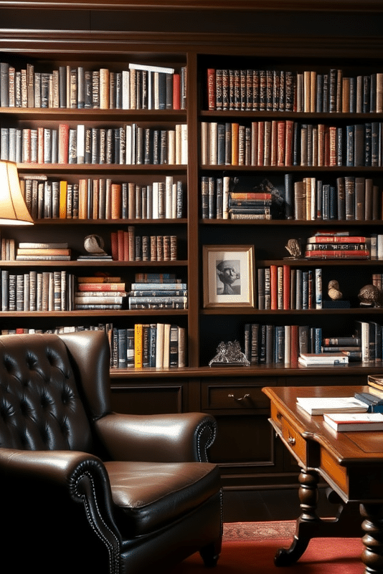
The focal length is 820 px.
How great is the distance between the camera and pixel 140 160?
14.8 feet

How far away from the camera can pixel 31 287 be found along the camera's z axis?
446 centimetres

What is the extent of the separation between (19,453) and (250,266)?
211 centimetres

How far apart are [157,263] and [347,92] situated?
55.5 inches

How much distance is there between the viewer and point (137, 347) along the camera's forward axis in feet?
14.7

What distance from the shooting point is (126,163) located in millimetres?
4505

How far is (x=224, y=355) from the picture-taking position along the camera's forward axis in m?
4.51

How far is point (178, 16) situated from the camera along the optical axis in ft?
14.6

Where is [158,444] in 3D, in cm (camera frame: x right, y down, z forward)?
(-14, 66, 343)

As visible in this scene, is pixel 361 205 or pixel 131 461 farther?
pixel 361 205

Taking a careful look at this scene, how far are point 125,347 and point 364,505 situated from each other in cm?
235

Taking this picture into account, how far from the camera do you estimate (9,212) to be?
3.94 meters

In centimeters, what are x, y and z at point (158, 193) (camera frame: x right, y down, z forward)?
(-18, -51, 453)

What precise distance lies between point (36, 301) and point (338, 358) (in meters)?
1.67

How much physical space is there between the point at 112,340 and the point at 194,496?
161cm

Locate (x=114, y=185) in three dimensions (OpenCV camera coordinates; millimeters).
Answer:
(-418, -553, 4515)

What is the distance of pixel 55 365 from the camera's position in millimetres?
3557

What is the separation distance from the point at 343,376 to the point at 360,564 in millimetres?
1338

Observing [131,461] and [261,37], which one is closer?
[131,461]

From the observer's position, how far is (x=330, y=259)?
15.0ft

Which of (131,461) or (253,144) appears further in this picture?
(253,144)
